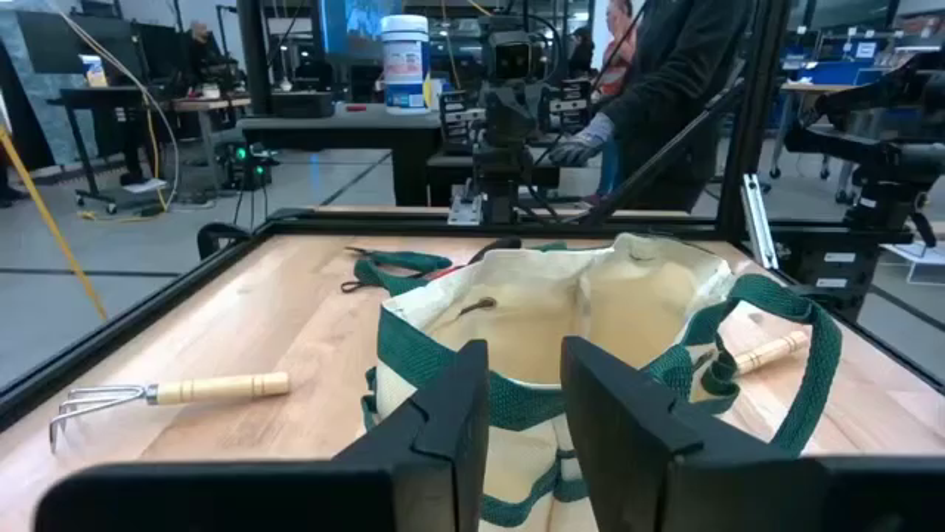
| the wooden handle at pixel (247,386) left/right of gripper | Left. |
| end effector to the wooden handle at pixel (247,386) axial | 22.3 centimeters. |
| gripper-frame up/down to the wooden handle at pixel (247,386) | Down 15.8 centimeters. |
